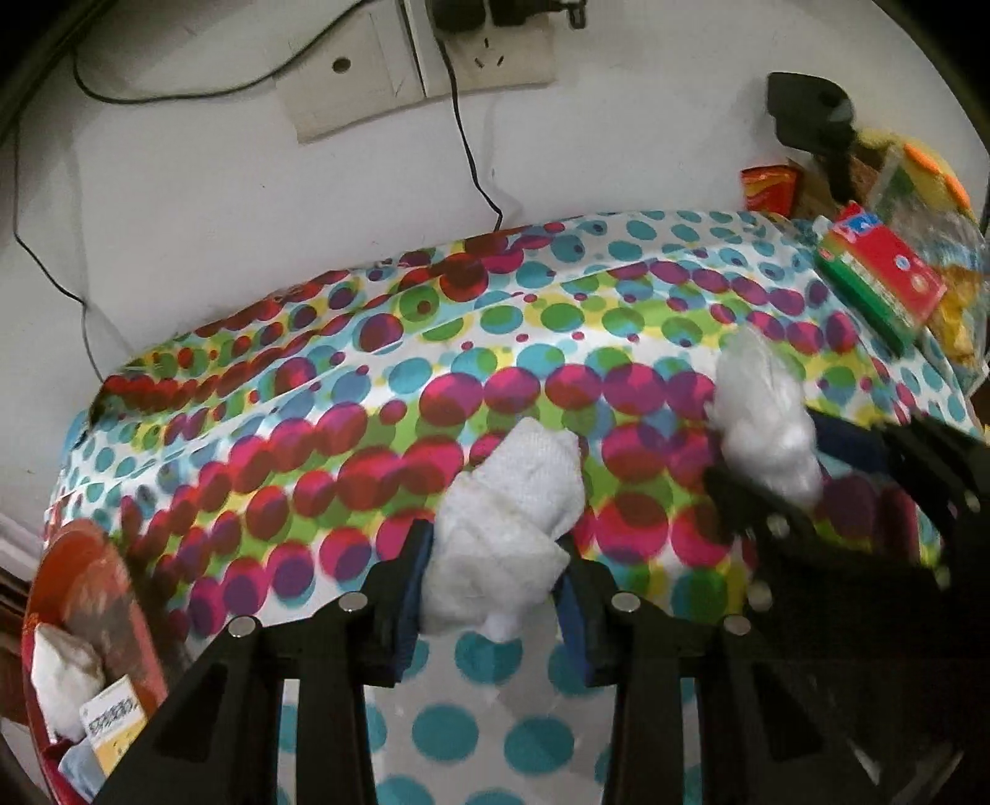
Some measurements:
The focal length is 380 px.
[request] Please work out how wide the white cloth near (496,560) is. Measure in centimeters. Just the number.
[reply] 3
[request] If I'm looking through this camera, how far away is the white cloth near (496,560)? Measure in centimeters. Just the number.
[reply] 9
